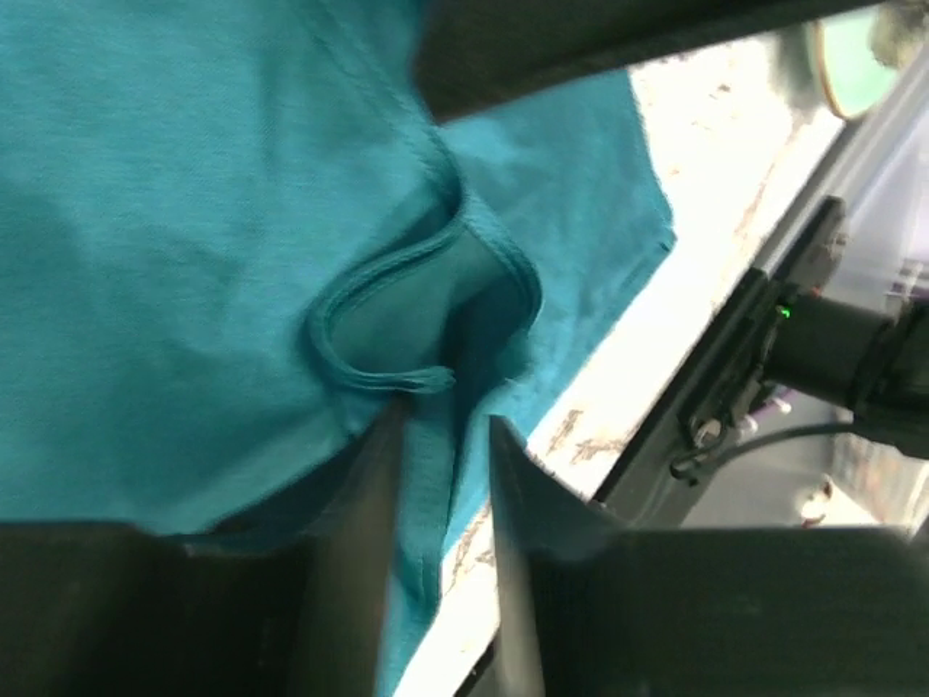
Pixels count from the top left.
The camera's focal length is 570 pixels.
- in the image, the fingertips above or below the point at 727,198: below
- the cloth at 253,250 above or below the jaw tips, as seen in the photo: above
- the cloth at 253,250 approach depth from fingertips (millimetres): 18
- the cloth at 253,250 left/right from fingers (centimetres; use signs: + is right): -4.2
